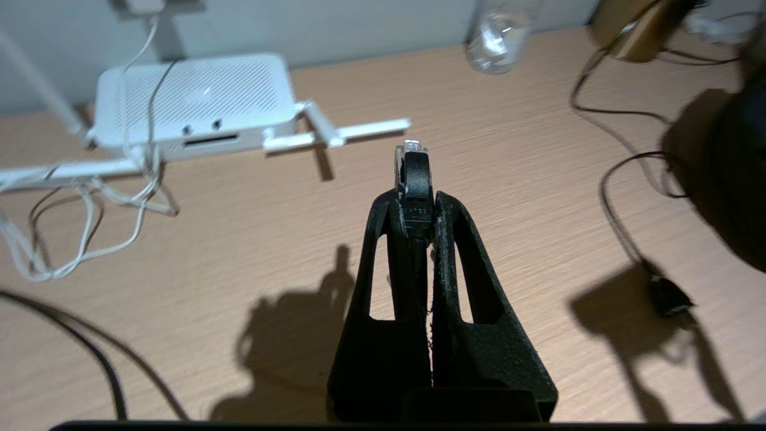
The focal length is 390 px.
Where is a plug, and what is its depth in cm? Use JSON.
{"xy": [671, 301], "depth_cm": 36.1}
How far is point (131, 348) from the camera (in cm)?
32.1
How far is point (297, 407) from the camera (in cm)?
30.6
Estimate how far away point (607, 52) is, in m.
0.594
